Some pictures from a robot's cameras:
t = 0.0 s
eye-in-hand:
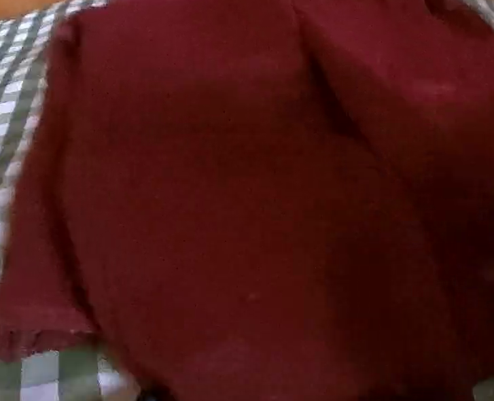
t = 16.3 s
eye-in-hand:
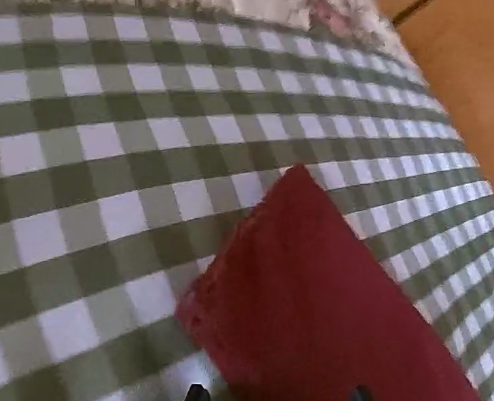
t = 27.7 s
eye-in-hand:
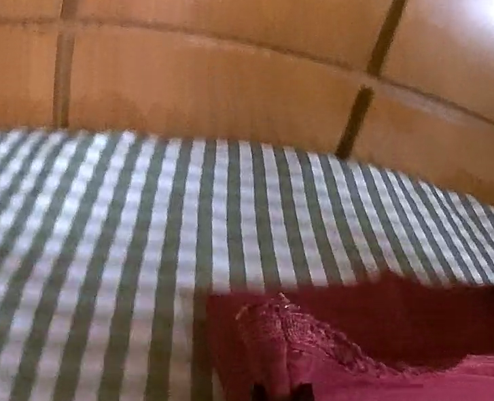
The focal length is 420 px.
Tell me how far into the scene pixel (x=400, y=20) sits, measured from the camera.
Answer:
Roughly 0.461m from the viewpoint.
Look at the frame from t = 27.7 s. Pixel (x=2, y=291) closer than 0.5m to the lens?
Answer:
Yes.
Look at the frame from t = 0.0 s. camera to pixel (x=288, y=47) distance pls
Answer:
0.220m, roughly.
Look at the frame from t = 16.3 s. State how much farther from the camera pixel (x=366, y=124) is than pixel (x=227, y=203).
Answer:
0.099m farther.
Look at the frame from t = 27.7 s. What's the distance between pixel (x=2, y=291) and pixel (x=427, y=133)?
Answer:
Around 0.531m.
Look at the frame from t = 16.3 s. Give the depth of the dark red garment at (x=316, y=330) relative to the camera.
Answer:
Approximately 0.160m.
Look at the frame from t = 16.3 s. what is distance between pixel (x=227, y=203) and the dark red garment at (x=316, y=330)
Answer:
It comes to 0.062m.
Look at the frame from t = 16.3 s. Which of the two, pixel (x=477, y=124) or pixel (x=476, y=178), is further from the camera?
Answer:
Pixel (x=477, y=124), by depth.
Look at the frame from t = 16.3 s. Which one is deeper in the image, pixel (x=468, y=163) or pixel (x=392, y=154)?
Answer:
Pixel (x=468, y=163) is the more distant one.
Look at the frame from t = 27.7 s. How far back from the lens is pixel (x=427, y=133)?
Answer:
0.541m.
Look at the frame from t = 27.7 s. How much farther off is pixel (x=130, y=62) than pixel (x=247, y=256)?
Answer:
Pixel (x=130, y=62) is farther by 0.131m.
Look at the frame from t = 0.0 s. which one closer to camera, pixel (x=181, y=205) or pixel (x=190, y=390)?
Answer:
Pixel (x=190, y=390) is closer.
